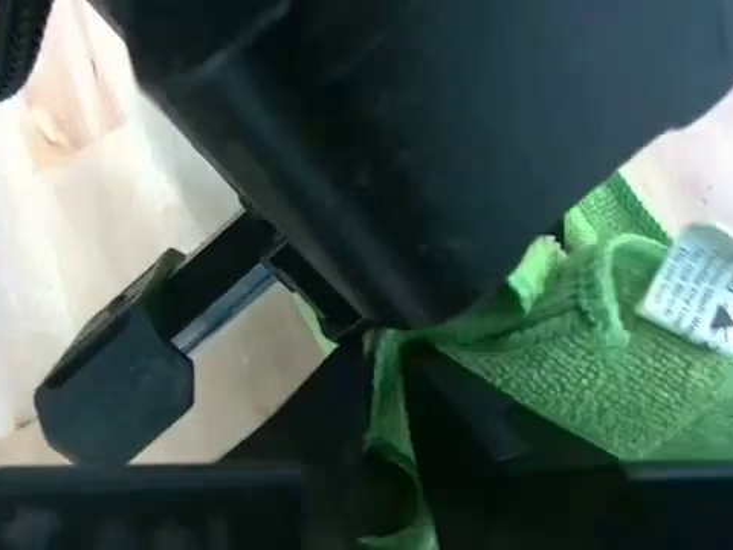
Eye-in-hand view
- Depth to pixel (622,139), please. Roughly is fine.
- 48 mm.
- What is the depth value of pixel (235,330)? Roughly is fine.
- 170 mm.
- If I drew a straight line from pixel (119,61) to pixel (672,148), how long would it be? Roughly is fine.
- 213 mm.
